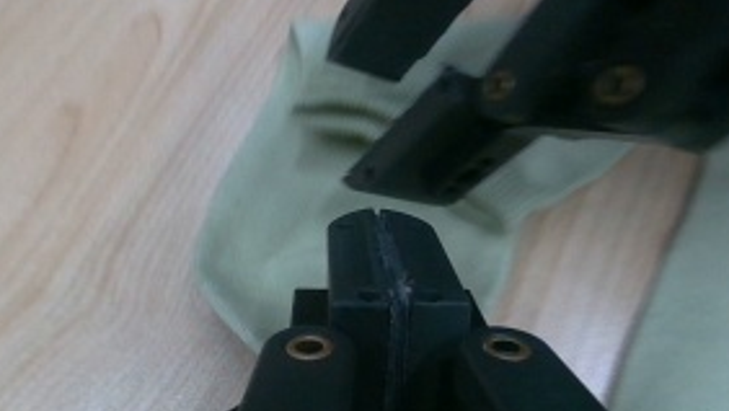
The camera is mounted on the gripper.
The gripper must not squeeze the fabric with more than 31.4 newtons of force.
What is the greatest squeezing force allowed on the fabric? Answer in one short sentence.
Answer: The greatest squeezing force allowed is 31.4 newtons.
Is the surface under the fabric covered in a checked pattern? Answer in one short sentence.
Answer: No, it has a wood-grain look.
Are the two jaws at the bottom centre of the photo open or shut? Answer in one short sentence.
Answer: They are shut against each other.
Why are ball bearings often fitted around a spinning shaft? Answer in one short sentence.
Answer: They cut friction so the shaft can turn smoothly.
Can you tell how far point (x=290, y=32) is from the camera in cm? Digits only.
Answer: 18.1
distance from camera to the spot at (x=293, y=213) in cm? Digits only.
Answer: 14.7
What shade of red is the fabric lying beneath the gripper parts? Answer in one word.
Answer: Green
